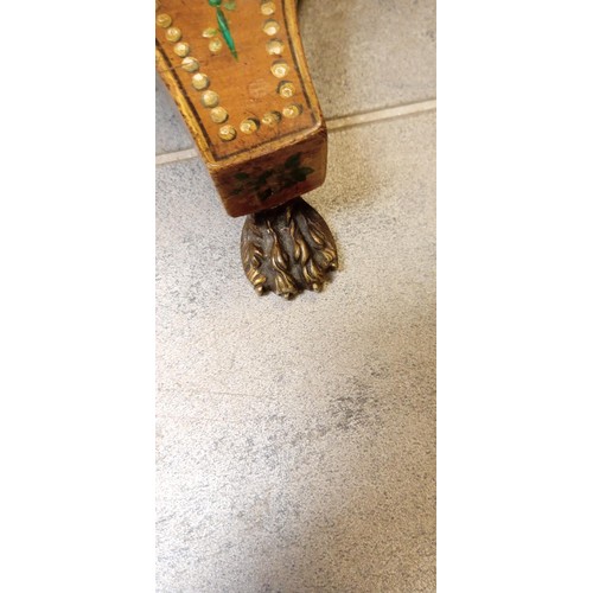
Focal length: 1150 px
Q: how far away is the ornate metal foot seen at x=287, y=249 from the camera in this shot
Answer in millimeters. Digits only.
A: 715
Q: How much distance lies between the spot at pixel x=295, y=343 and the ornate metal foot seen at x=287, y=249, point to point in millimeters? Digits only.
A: 58
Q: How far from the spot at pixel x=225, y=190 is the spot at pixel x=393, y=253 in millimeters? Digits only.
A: 129
